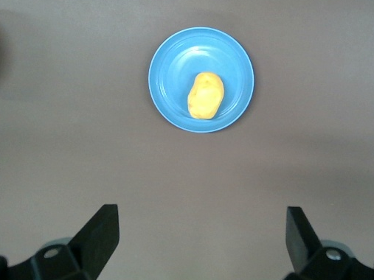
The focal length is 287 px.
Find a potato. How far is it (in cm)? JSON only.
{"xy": [206, 96], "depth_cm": 51.2}
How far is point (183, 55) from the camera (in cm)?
53.9
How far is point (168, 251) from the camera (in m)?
0.616
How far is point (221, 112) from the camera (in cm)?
55.0
